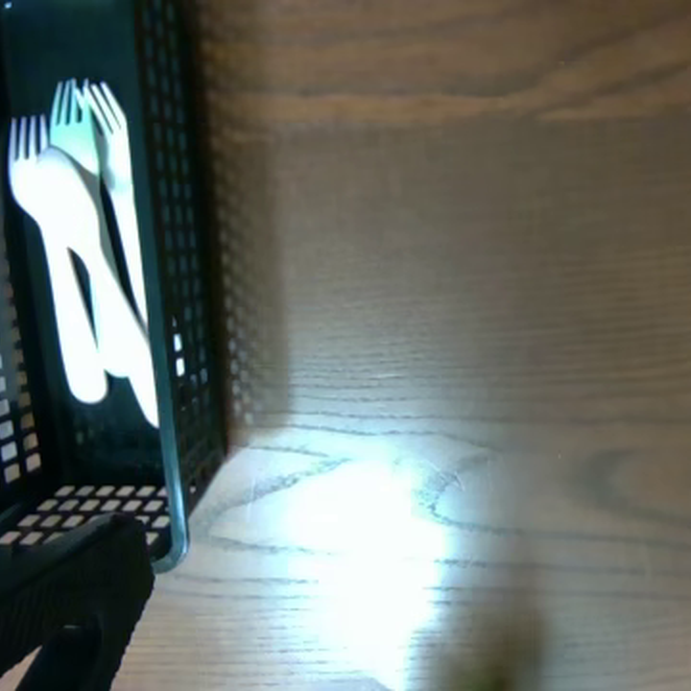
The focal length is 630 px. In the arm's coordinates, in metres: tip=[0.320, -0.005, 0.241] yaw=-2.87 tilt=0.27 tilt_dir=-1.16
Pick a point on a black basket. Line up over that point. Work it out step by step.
Black basket: at (29, 461)
Going straight down, the gripper lands at: (456, 334)
Offset right in the picture ≈ -0.237 m
Offset up in the picture ≈ -0.071 m
Picture right, in the arm's axes = (cos(yaw), sin(yaw)) = (cos(-2.87), sin(-2.87)) = (-0.963, -0.268)
Picture up, in the arm's axes = (-sin(yaw), cos(yaw)) = (0.268, -0.963)
Move = offset right · picture right + offset up · picture up = -0.237 · (-0.963, -0.268) + (-0.071) · (0.268, -0.963) = (0.209, 0.132) m
New position = tip + move = (0.320, -0.005) + (0.209, 0.132) = (0.529, 0.127) m
Distance to move = √(0.209² + 0.132²) = 0.247 m
Already lined up (within 0.02 m)? 0.247 ≥ 0.02, so no
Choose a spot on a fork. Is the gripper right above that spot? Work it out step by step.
Fork: at (29, 133)
Going straight down, the gripper lands at: (456, 334)
Offset right in the picture ≈ -0.226 m
Offset up in the picture ≈ 0.106 m
Picture right, in the arm's axes = (cos(yaw), sin(yaw)) = (cos(-2.87), sin(-2.87)) = (-0.963, -0.268)
Picture up, in the arm's axes = (-sin(yaw), cos(yaw)) = (0.268, -0.963)
Move = offset right · picture right + offset up · picture up = -0.226 · (-0.963, -0.268) + 0.106 · (0.268, -0.963) = (0.246, -0.042) m
New position = tip + move = (0.320, -0.005) + (0.246, -0.042) = (0.566, -0.047) m
Distance to move = √(0.246² + (-0.042)²) = 0.250 m
Lined up (within 0.02 m)? 0.250 ≥ 0.02, so no
